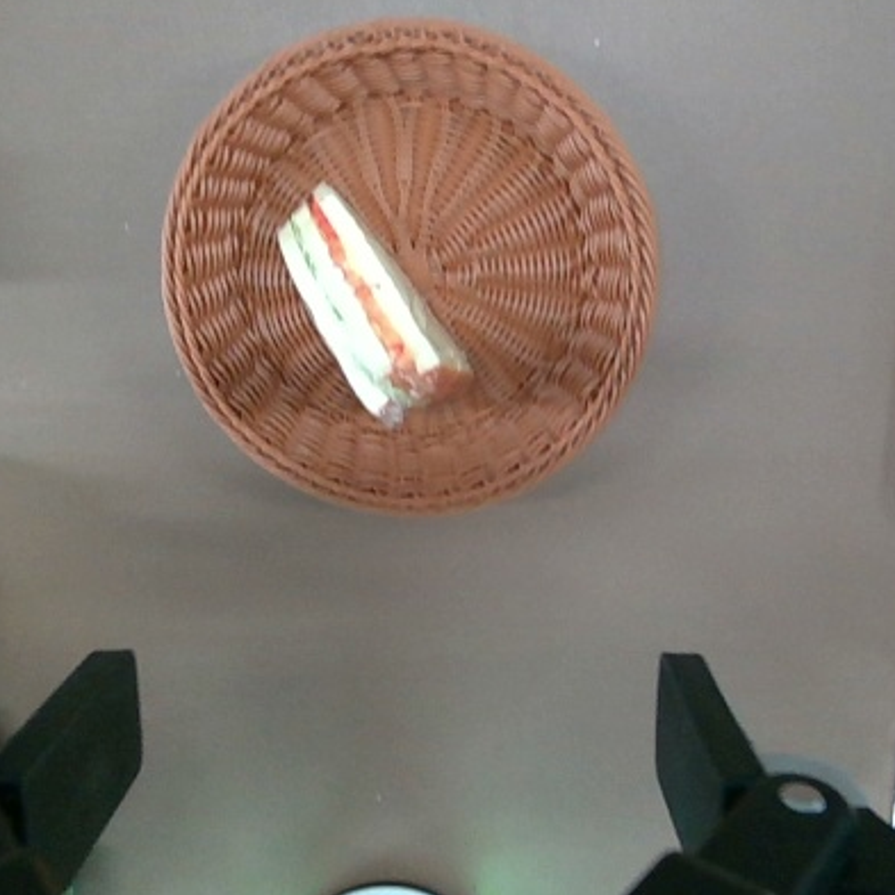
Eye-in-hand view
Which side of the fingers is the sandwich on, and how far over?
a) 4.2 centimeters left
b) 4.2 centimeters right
a
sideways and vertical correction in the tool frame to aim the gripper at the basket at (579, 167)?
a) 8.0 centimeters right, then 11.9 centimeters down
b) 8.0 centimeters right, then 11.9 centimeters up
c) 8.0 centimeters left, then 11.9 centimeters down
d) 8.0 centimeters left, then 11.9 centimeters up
b
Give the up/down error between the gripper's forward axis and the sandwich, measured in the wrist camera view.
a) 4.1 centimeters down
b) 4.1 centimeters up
b
